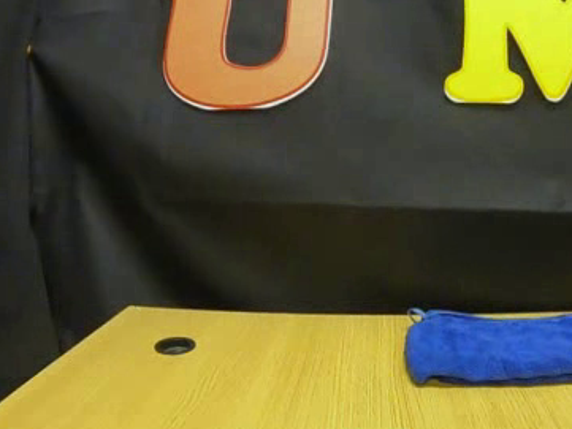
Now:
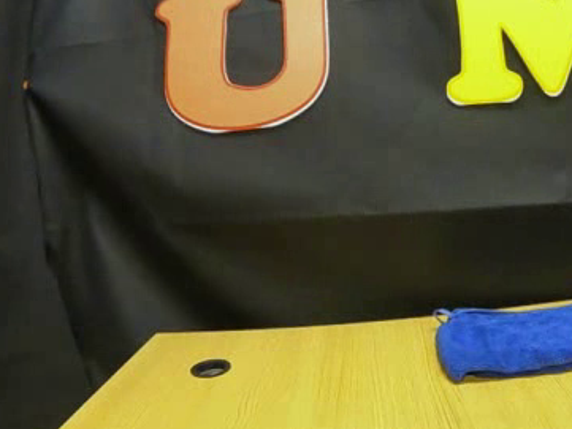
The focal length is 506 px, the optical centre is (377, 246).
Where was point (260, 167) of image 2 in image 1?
[249, 147]
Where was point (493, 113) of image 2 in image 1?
[490, 113]
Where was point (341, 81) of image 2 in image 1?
[339, 68]
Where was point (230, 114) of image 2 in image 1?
[225, 92]
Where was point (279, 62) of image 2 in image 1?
[279, 44]
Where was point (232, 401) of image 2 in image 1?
[191, 381]
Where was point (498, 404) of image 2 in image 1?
[458, 412]
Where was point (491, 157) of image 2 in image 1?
[483, 158]
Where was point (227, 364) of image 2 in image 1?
[192, 344]
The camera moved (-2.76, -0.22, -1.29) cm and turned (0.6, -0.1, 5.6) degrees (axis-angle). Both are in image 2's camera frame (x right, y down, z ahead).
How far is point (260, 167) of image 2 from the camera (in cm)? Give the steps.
Same point in image 1: (249, 147)
Lens distortion: too large to triangulate
Estimated depth ≈ 71.9 cm
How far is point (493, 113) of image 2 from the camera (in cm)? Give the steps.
Same point in image 1: (490, 113)
Lens distortion: too large to triangulate
Estimated depth ≈ 69.1 cm
